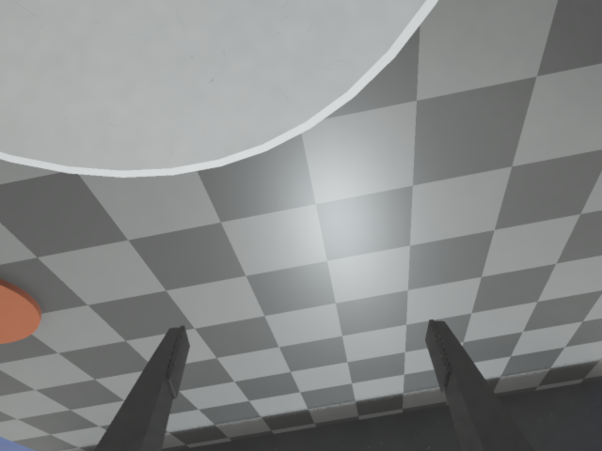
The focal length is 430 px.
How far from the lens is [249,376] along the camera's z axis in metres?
0.39

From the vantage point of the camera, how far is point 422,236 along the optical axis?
0.869 feet

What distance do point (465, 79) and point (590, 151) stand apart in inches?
3.71

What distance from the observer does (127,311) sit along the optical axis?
292 millimetres

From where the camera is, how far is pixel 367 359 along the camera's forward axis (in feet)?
1.29

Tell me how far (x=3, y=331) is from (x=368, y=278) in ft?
0.81

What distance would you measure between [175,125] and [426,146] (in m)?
0.12

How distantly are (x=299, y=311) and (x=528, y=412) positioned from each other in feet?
1.17

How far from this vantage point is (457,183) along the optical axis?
23.3 centimetres

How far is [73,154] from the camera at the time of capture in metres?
0.14

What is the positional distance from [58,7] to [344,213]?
0.522ft

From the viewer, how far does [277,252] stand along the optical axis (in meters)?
0.26

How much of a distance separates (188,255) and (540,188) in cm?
20.7

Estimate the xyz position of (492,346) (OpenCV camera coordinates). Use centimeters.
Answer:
(17.9, 11.3, 40.1)

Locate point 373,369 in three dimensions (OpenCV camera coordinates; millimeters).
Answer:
(70, 139, 412)

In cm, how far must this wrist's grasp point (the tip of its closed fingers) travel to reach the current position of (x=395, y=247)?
16.3

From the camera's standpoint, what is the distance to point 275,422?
19.55 inches

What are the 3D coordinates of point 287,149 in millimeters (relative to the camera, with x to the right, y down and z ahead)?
(-6, -36, 204)

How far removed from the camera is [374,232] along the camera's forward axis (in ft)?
0.84
